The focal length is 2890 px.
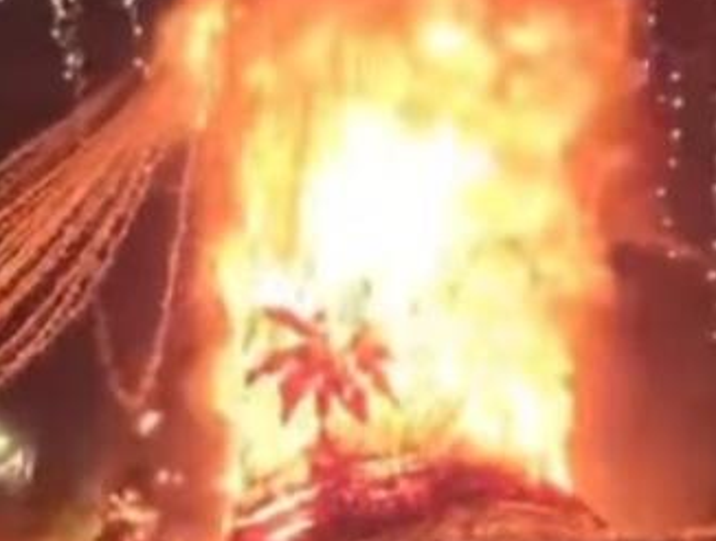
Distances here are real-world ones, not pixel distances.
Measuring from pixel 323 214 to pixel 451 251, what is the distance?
2.30ft

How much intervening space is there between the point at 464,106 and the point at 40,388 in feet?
14.1

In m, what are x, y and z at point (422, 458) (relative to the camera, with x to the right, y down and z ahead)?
(0.31, 0.91, 13.96)

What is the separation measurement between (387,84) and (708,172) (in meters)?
2.43

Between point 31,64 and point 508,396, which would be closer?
point 508,396

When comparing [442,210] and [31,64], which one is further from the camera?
[31,64]

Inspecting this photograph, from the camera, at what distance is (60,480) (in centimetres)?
1759

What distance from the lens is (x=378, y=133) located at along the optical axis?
50.5 feet

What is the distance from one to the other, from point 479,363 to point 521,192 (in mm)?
1199

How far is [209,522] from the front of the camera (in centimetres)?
1637

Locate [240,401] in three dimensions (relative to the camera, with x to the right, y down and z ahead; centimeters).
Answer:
(-63, 70, 1534)

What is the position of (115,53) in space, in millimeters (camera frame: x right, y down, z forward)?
(-1562, -1392, 18611)

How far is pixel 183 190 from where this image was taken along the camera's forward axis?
16.5 meters

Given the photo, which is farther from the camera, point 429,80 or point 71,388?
point 71,388

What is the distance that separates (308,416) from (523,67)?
97.1 inches

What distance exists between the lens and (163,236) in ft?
57.2

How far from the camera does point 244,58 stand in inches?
621

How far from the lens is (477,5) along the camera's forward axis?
15.5 meters

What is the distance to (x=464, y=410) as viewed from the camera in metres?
14.5

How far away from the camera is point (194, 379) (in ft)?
55.2

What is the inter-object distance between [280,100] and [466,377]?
199 centimetres
